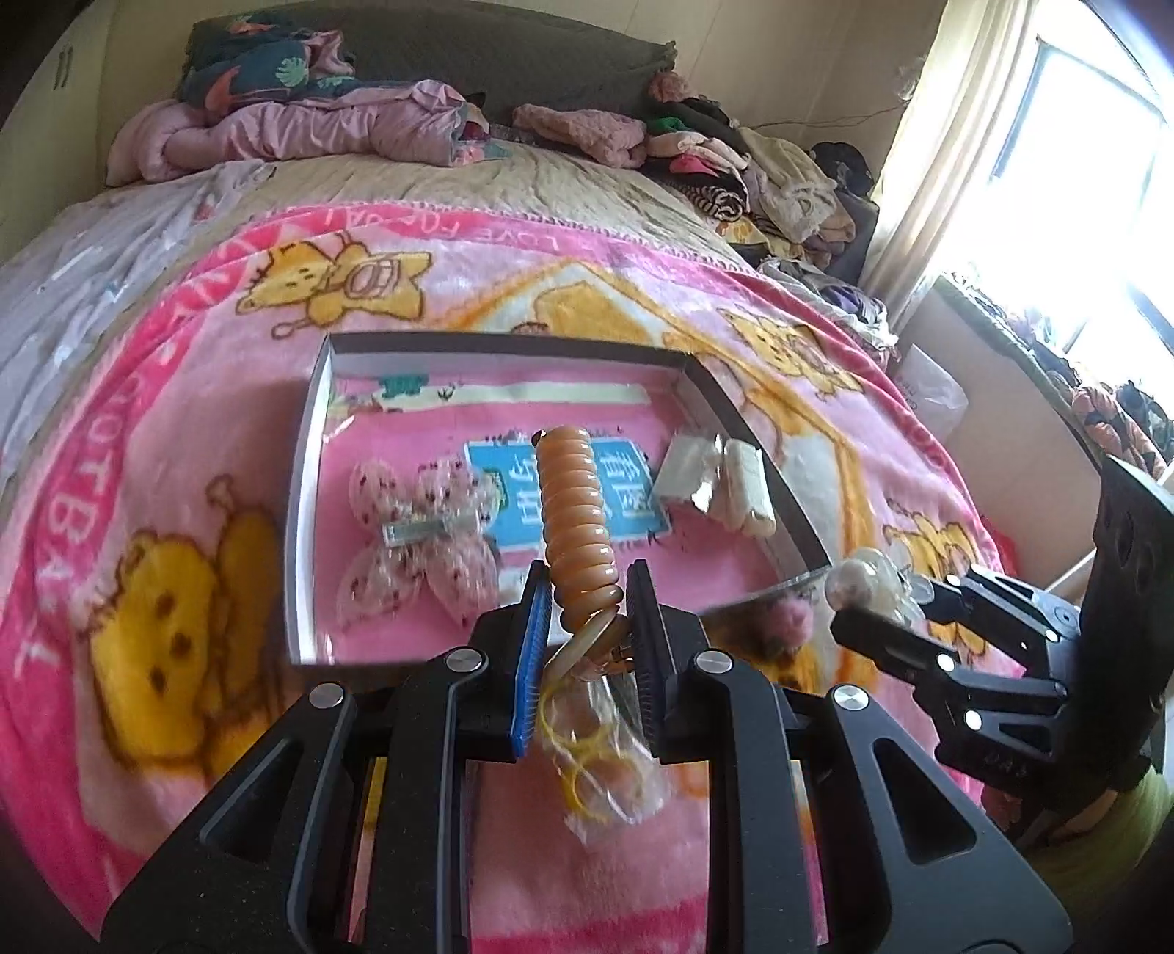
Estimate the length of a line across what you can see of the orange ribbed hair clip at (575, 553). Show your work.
Actual size ≈ 1.7 cm
Opposite edges: (545, 555), (614, 552)
Size in the image = √((614 - 545)² + (555 - 552)²) = 69 px
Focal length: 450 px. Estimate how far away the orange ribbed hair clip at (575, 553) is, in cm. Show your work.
Depth = focal length × actual size / size in the image = 450 × 1.7 / 69 = 11.1 cm
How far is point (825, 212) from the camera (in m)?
1.393
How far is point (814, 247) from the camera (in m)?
1.506
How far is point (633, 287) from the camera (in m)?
0.552
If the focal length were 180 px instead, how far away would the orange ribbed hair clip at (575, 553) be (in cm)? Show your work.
Depth = focal length × actual size / size in the image = 180 × 1.7 / 69 = 4.4 cm
